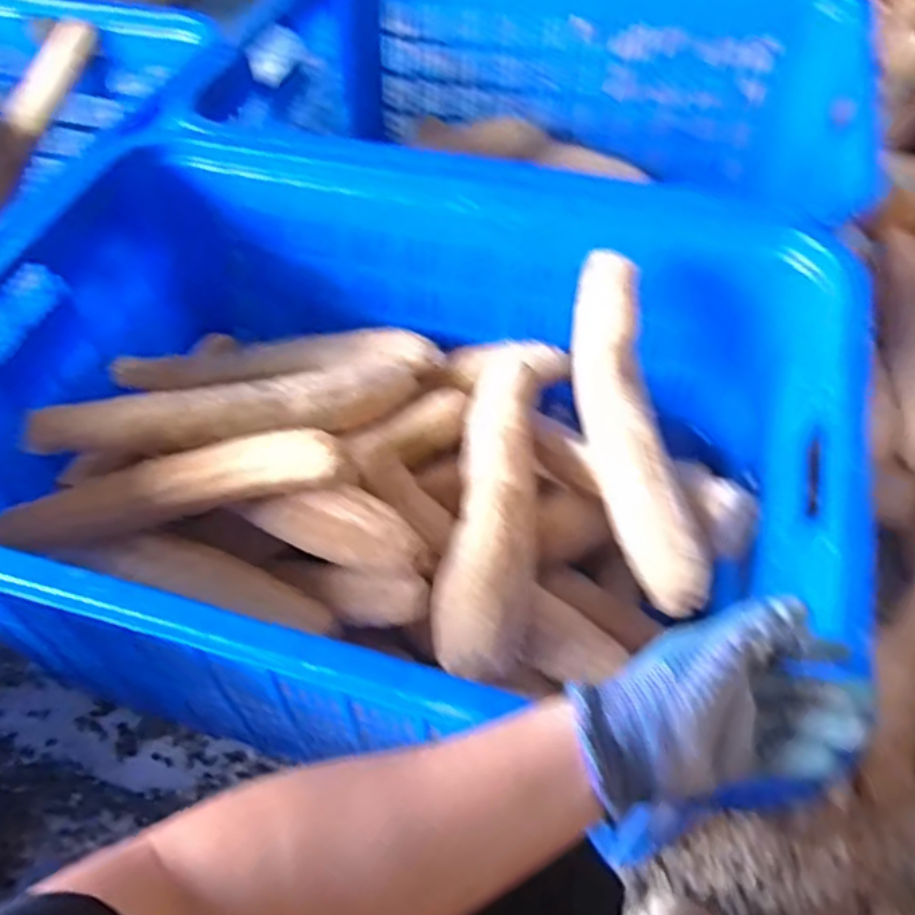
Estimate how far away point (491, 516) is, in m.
0.80
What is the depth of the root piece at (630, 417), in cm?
79.4
